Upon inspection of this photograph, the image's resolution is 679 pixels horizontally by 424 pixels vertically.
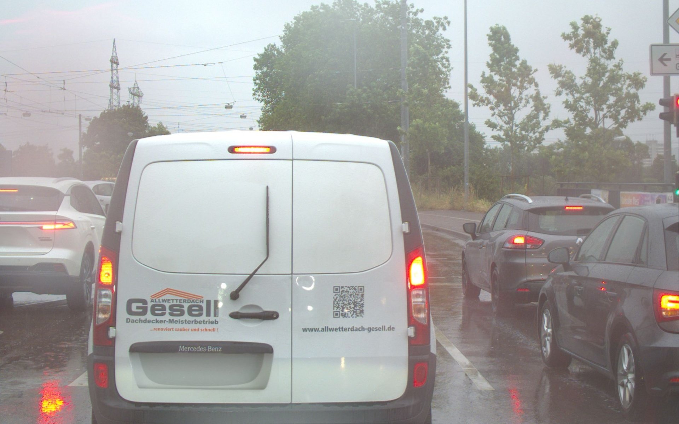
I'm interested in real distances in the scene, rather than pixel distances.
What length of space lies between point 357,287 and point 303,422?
68 cm

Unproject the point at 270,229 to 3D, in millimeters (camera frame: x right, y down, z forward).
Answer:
(-318, 101, 5767)

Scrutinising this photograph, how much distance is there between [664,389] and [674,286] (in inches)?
24.7

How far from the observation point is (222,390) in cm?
573

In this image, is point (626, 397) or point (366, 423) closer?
point (366, 423)

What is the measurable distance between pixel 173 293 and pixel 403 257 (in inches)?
43.9

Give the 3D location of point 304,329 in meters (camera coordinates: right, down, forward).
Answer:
(-0.16, 0.58, 5.76)

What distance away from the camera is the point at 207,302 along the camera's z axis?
5.77 m

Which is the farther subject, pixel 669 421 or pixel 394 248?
pixel 669 421

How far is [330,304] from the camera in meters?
5.80

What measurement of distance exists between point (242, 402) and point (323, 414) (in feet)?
1.27

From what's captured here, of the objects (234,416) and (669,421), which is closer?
(234,416)

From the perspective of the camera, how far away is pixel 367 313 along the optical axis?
5.84 meters

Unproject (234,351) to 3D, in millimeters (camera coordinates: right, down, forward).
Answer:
(-488, 676, 5740)

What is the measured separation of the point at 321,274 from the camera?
5.78 metres

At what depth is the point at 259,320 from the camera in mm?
5778

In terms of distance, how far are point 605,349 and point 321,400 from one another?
7.49ft

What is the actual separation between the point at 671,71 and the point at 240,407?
18840 mm

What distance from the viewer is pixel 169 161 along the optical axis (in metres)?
5.88

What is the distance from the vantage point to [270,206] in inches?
228

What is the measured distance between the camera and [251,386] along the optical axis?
5724 mm
